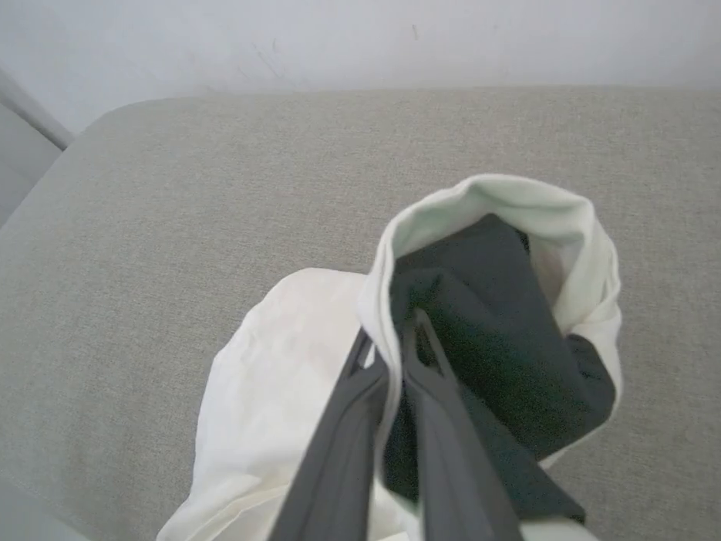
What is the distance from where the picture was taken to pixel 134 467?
0.30 meters

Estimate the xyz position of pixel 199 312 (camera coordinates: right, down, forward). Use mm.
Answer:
(-133, 35, 328)

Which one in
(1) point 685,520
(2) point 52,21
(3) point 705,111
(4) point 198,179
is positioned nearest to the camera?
(1) point 685,520

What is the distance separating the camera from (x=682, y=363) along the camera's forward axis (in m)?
0.20

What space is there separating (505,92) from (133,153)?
462 millimetres

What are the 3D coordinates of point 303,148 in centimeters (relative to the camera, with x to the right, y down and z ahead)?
(-5.9, -12.7, 40.1)

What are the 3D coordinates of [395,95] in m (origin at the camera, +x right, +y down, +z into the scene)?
(0.038, -0.193, 0.413)

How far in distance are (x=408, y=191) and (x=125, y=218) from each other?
0.31 m

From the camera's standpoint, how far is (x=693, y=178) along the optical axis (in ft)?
0.85

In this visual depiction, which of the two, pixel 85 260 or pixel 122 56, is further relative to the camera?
pixel 122 56

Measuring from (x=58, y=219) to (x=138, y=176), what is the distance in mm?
111

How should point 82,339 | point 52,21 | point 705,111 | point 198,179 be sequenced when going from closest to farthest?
point 705,111
point 82,339
point 198,179
point 52,21

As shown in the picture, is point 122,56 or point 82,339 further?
point 122,56

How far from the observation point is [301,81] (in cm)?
63.7

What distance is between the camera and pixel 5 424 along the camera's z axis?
36.5 centimetres

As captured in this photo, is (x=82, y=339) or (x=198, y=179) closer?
(x=82, y=339)

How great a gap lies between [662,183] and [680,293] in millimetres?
96

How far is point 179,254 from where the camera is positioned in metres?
0.37

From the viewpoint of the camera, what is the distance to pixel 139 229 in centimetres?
41.1

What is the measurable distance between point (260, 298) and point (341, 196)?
0.371ft

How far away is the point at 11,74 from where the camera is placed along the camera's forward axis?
36.26 inches

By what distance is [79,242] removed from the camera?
1.432 ft

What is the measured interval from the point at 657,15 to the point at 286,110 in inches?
16.82
